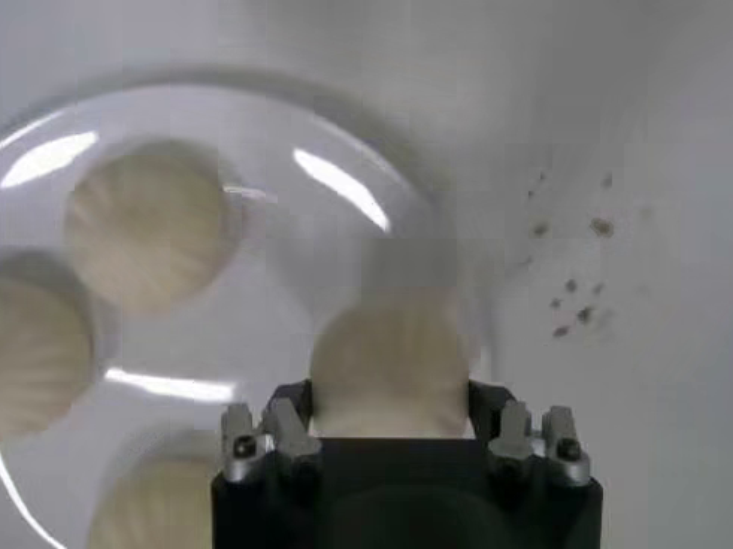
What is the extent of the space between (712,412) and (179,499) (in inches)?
12.98

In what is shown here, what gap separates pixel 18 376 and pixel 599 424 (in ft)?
1.06

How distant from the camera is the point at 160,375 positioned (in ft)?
0.90

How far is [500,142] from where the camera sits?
0.30 metres

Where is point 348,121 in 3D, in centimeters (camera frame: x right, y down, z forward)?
(-1.1, -9.0, 29.3)

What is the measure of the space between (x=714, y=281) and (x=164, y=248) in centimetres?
33.4

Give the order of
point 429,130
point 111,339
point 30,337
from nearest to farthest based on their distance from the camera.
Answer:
point 30,337 < point 111,339 < point 429,130

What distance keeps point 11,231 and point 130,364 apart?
0.09m

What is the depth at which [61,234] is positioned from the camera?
0.862ft

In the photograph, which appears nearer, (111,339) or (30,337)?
(30,337)

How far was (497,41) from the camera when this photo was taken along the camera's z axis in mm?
304

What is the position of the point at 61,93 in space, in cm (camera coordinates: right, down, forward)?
(-16.9, -10.1, 27.4)

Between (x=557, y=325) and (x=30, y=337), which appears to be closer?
(x=30, y=337)

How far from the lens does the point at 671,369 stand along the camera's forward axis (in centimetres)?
31.6

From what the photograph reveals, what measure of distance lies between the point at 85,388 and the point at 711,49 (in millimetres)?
431

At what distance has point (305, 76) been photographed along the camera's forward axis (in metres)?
0.29

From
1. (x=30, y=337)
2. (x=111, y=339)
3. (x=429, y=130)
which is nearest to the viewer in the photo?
(x=30, y=337)

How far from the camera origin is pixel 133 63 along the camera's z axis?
0.28 metres

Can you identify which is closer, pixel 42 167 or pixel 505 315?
pixel 42 167

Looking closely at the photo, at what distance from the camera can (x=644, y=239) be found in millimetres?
314

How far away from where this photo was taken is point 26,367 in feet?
0.75

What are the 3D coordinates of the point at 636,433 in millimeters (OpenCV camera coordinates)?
(173, 102, 313)
